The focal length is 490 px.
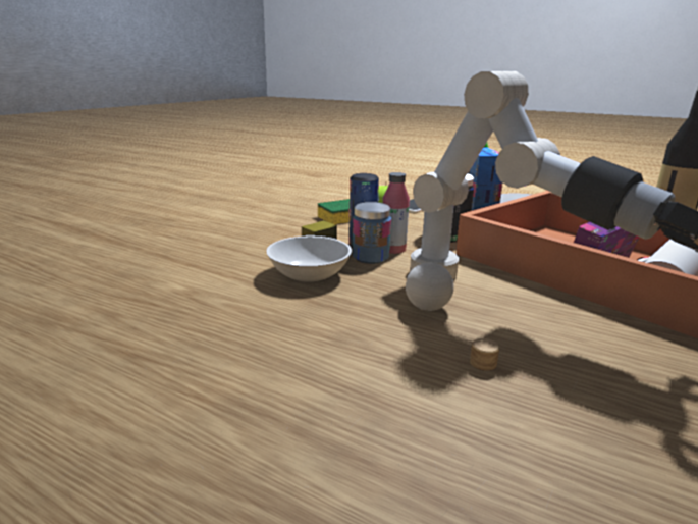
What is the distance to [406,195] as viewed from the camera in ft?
2.852

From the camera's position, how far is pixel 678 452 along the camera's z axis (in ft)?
1.466

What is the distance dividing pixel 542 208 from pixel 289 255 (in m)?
0.558

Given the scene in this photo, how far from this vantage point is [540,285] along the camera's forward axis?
77.8 cm

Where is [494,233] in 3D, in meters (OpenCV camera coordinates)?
(0.244, -0.047, 0.829)

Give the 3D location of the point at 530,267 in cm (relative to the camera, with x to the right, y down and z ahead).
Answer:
(29.0, 0.9, 79.3)

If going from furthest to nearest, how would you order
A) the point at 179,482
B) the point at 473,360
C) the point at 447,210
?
the point at 447,210 > the point at 473,360 > the point at 179,482

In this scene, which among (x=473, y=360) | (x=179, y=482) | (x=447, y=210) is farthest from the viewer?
(x=447, y=210)

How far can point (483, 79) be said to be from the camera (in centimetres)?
63.0

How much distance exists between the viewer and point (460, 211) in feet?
3.064

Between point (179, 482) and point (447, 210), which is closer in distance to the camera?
point (179, 482)

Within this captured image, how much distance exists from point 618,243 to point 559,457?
0.476 meters

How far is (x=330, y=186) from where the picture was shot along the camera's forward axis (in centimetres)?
138.8

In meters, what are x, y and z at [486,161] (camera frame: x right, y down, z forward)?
(0.275, -0.201, 0.989)

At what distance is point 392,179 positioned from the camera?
2.823 feet

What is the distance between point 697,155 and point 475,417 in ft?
2.429

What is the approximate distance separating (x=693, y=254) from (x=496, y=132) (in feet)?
1.058

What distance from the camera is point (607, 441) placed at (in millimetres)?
457

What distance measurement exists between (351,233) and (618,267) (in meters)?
0.435

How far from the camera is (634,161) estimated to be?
6.020ft

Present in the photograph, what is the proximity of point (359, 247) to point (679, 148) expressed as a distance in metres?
0.621
